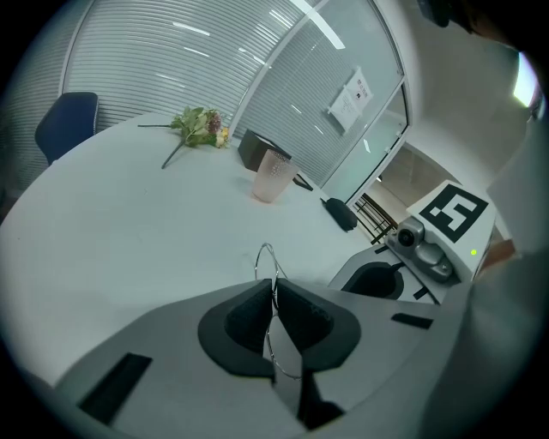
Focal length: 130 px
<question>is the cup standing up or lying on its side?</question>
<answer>standing up</answer>
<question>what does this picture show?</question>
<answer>it's a wide-angle view from a gripper over a white table with a few things on it, in a room with glass walls.</answer>
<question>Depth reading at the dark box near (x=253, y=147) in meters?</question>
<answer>About 0.360 m</answer>
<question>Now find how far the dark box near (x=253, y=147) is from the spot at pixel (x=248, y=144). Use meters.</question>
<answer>About 0.058 m</answer>
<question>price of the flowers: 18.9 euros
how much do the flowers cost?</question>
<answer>the flowers cost 18.9 euros.</answer>
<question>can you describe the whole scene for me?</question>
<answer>a gripper with black fingertips is reaching over a white table, with a thin wire-like loop by its tips. on the table there's a bunch of flowers, a translucent pink cup, a dark box and a black item near the edge. behind it are glass panels with blinds, a blue chair and some papers stuck on the glass.</answer>
